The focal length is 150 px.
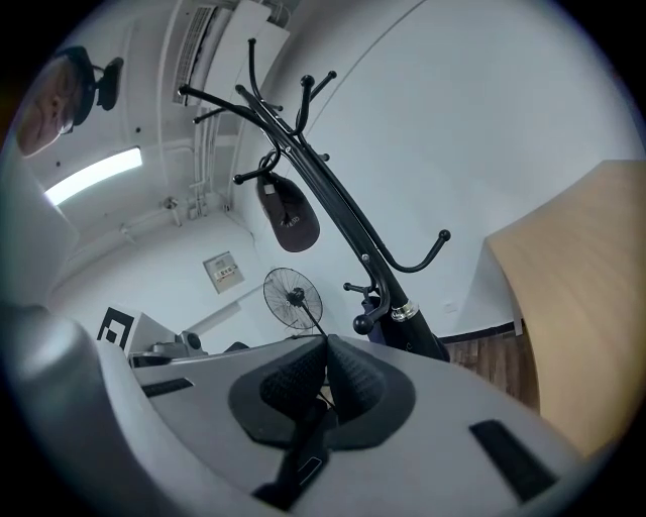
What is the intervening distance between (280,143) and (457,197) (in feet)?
3.171

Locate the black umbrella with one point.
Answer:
(298, 448)

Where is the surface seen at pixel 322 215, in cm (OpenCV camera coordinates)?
(-2.9, -40.4, 139.1)

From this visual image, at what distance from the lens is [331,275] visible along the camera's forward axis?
1635 mm

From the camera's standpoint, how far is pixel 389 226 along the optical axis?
1041mm

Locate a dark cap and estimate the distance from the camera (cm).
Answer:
[285, 218], 48.2 cm

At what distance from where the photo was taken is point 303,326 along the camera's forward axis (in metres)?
2.121

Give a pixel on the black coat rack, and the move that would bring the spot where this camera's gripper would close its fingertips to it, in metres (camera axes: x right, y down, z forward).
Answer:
(332, 201), offset (0.019, -0.155, 0.156)

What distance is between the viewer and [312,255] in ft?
5.626

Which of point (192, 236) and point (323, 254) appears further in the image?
point (192, 236)

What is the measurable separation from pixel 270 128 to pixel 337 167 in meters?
0.966

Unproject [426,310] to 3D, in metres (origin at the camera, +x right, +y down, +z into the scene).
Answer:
(0.811, 0.415, 1.071)

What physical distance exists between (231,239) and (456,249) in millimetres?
2907

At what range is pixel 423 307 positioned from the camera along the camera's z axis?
1.082 m

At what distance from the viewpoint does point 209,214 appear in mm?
2311

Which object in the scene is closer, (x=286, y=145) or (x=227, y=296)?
(x=286, y=145)

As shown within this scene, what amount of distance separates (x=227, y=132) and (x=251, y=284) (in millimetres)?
2247

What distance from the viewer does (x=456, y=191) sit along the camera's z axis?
681mm

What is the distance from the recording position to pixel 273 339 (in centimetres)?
208.6

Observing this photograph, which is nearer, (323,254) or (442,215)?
(442,215)
